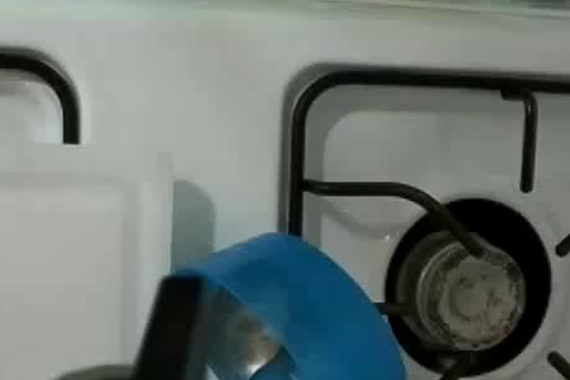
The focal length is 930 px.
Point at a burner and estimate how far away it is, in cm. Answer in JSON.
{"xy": [473, 298], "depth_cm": 50.0}
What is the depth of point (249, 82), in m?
0.45
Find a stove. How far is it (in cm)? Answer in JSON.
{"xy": [445, 119], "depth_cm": 49.0}
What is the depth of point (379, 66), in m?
0.47
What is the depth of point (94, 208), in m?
0.40
